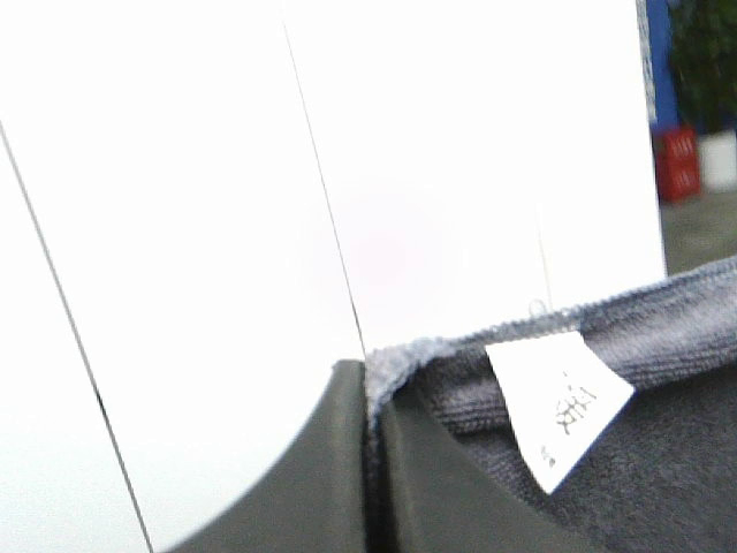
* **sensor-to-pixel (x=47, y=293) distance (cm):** 51.3
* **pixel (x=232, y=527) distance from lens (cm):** 6.3
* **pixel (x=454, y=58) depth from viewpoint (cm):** 66.9
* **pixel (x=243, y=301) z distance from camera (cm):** 59.1
